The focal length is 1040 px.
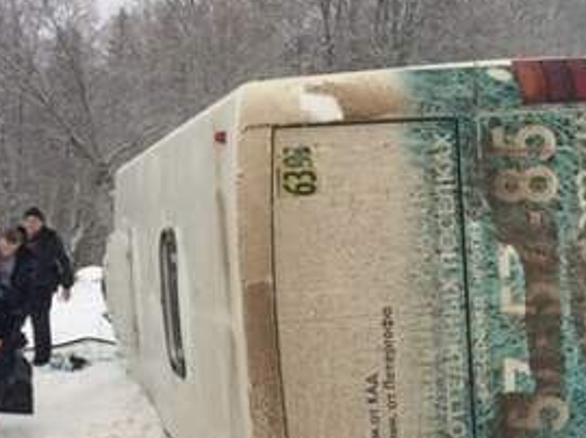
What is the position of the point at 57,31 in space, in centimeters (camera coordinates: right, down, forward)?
(-827, -657, 3774)

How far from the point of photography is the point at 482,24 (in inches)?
1558

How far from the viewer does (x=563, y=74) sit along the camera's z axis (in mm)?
4318

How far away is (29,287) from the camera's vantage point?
361 inches

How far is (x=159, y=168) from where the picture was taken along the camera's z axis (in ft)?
20.2

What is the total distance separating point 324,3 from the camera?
3977cm

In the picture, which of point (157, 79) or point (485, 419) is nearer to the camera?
point (485, 419)

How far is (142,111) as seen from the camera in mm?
34272

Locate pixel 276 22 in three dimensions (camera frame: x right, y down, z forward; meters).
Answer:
(-0.56, -6.91, 37.58)

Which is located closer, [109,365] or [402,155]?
[402,155]

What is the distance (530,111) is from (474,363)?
1.05 meters

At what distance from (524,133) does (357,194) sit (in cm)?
73

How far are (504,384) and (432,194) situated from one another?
32.6 inches

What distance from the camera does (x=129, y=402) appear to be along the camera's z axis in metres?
8.21

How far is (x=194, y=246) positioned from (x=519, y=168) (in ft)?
5.53

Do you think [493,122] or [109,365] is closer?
[493,122]

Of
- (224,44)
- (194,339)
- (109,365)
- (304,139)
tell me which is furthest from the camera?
(224,44)

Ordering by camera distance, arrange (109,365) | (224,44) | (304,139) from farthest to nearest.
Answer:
(224,44), (109,365), (304,139)

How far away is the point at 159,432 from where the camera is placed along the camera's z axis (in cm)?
726

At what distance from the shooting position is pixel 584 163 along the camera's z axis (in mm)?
4263

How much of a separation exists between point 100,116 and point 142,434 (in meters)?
29.1

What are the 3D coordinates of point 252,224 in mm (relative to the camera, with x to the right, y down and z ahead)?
(-156, 23, 4116)

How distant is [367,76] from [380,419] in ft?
4.51
